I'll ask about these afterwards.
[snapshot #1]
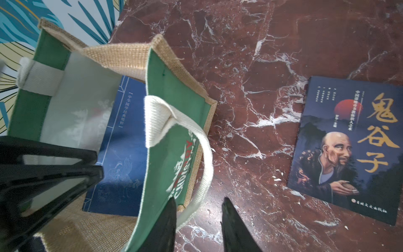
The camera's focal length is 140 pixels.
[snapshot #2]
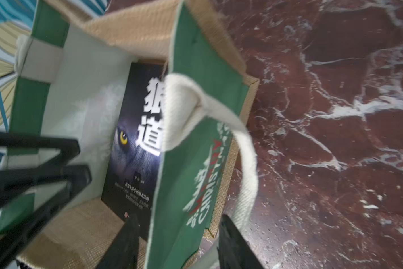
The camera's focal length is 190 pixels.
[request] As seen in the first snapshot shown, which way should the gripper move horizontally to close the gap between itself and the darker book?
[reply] right
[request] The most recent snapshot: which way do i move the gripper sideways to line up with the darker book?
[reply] left
